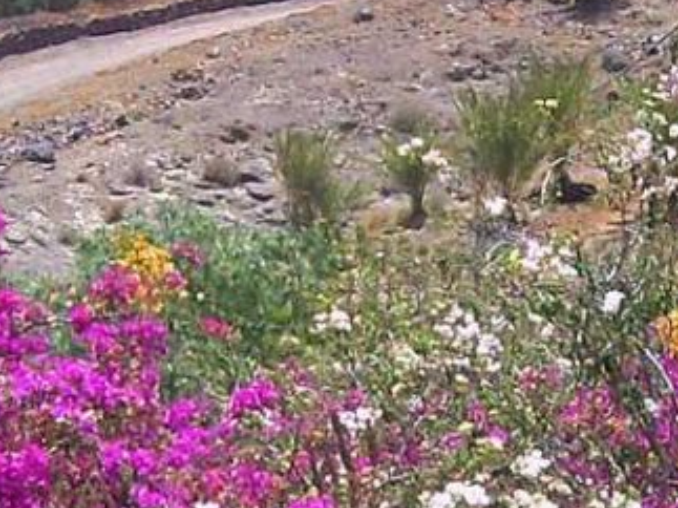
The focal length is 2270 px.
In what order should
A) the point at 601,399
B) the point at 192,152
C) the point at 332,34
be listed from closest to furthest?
the point at 601,399
the point at 192,152
the point at 332,34

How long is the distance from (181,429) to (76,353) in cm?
178

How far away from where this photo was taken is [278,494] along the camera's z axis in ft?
18.8

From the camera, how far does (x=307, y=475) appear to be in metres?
5.95

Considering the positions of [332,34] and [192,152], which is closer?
[192,152]

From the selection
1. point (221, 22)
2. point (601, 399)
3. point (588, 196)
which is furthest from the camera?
point (221, 22)

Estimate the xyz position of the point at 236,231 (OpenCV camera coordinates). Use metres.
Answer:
(-0.59, -0.13, 12.94)

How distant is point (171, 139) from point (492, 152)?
14.2ft

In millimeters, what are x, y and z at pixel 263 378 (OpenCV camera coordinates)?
(-228, 378, 6867)

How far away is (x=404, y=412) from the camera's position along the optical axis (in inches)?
248

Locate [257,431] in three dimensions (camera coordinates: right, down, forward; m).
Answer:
(-0.22, 0.48, 6.19)

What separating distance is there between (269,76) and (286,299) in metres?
11.5

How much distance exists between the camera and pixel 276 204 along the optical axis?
17.1m

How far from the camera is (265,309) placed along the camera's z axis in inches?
372

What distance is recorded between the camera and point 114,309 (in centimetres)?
675

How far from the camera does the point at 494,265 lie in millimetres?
7250

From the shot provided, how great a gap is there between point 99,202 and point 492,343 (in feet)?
37.5

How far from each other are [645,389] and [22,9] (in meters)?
24.0

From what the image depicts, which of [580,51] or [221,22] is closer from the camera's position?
[580,51]

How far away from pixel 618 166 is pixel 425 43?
1519 cm

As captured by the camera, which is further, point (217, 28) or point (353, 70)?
point (217, 28)

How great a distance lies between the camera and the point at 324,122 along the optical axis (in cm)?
1965

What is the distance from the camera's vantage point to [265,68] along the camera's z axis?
21279 millimetres
